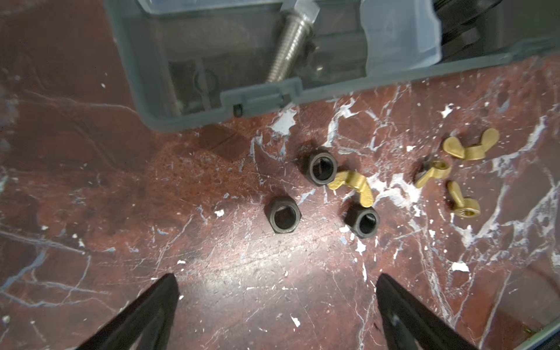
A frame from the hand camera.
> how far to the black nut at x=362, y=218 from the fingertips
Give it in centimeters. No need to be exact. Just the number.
10
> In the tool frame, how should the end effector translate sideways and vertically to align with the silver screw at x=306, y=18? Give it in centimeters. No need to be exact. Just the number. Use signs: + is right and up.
(2, 11)
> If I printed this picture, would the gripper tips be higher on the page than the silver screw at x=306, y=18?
no
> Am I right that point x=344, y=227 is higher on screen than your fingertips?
yes
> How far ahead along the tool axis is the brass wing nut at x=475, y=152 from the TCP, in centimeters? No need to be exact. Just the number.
10
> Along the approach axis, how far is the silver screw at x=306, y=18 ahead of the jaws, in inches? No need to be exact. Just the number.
3
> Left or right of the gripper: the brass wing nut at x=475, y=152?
right
